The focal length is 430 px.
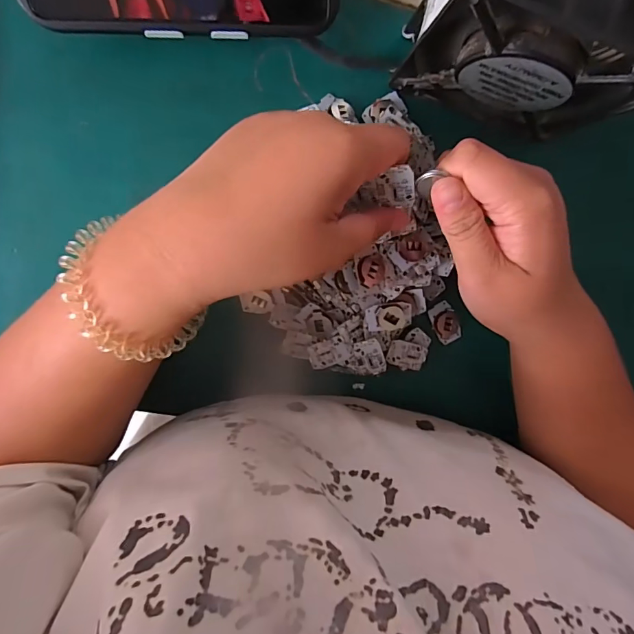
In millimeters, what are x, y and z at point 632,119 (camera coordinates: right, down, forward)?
(275, -173, 356)

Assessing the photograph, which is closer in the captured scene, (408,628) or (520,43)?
(408,628)

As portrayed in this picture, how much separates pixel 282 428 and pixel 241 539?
7.2 cm

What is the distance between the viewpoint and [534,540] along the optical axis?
199 millimetres

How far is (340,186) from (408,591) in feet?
0.570

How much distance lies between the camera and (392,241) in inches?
10.33

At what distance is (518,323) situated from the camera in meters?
0.218

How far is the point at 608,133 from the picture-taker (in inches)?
14.77

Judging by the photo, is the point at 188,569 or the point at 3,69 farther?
the point at 3,69

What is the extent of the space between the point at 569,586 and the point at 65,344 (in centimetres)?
23.6

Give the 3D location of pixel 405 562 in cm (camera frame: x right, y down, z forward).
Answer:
(4.0, 10.8, 20.0)

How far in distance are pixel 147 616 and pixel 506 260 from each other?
196mm

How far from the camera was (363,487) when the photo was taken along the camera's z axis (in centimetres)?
23.0

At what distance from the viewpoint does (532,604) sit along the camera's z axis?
18.0 centimetres

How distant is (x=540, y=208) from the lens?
7.29 inches

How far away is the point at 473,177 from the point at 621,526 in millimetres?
191

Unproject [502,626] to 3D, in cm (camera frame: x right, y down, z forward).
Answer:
(7.3, 11.9, 17.6)

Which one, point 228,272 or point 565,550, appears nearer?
point 228,272

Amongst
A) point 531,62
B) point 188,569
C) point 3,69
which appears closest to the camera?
point 188,569

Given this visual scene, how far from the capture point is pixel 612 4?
6.81 inches

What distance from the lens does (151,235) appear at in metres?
0.172

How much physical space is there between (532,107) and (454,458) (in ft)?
0.685

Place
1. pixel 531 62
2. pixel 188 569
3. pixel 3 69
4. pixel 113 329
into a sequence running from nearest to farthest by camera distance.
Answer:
pixel 188 569
pixel 113 329
pixel 531 62
pixel 3 69
